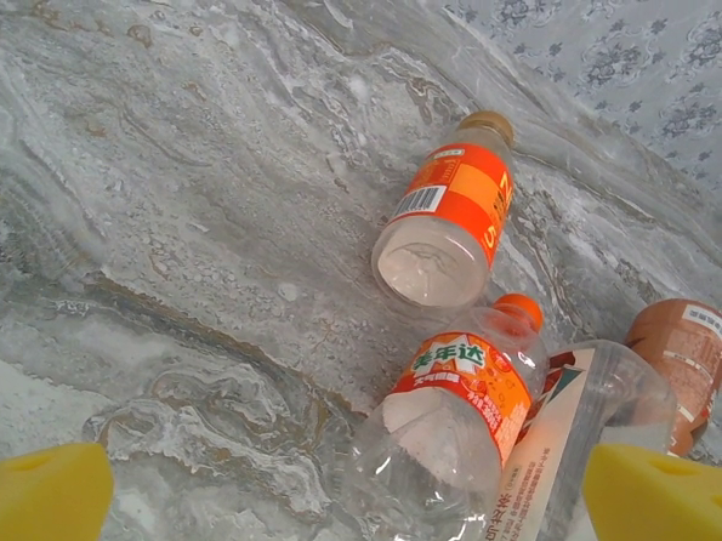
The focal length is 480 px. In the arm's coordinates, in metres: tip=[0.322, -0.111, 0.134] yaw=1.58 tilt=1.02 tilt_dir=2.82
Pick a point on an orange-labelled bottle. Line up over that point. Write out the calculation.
Orange-labelled bottle: at (449, 218)
Where the gripper would land: (205, 506)
Error right in the picture ≈ 0.081 m
Error up in the picture ≈ 0.121 m
Picture right, in the arm's axes = (cos(yaw), sin(yaw)) = (cos(1.58), sin(1.58)) = (-0.009, 1.000)
Picture up, in the arm's axes = (-sin(yaw), cos(yaw)) = (-1.000, -0.009)
Move = error right * picture right + error up * picture up = 0.081 * (-0.009, 1.000) + 0.121 * (-1.000, -0.009) = (-0.122, 0.080) m
New position = tip + move = (0.322, -0.111) + (-0.122, 0.080) = (0.200, -0.031) m
Distance to move = sqrt((-0.122)^2 + 0.080^2) = 0.146 m
Lined up to begin with (within 0.02 m)? 0.146 >= 0.02, so no
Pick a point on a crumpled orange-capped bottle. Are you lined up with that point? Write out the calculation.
Crumpled orange-capped bottle: at (455, 406)
Where the gripper would land: (205, 506)
Error right in the picture ≈ 0.080 m
Error up in the picture ≈ 0.035 m
Picture right, in the arm's axes = (cos(yaw), sin(yaw)) = (cos(1.58), sin(1.58)) = (-0.009, 1.000)
Picture up, in the arm's axes = (-sin(yaw), cos(yaw)) = (-1.000, -0.009)
Move = error right * picture right + error up * picture up = 0.080 * (-0.009, 1.000) + 0.035 * (-1.000, -0.009) = (-0.036, 0.080) m
New position = tip + move = (0.322, -0.111) + (-0.036, 0.080) = (0.286, -0.031) m
Distance to move = sqrt((-0.036)^2 + 0.080^2) = 0.088 m
Lined up (within 0.02 m)? 0.088 >= 0.02, so no
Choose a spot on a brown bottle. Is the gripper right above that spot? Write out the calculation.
Brown bottle: at (680, 352)
Where the gripper would land: (205, 506)
Error right in the picture ≈ 0.258 m
Error up in the picture ≈ 0.089 m
Picture right, in the arm's axes = (cos(yaw), sin(yaw)) = (cos(1.58), sin(1.58)) = (-0.009, 1.000)
Picture up, in the arm's axes = (-sin(yaw), cos(yaw)) = (-1.000, -0.009)
Move = error right * picture right + error up * picture up = 0.258 * (-0.009, 1.000) + 0.089 * (-1.000, -0.009) = (-0.091, 0.257) m
New position = tip + move = (0.322, -0.111) + (-0.091, 0.257) = (0.231, 0.146) m
Distance to move = sqrt((-0.091)^2 + 0.257^2) = 0.273 m
Lined up (within 0.02 m)? 0.273 >= 0.02, so no
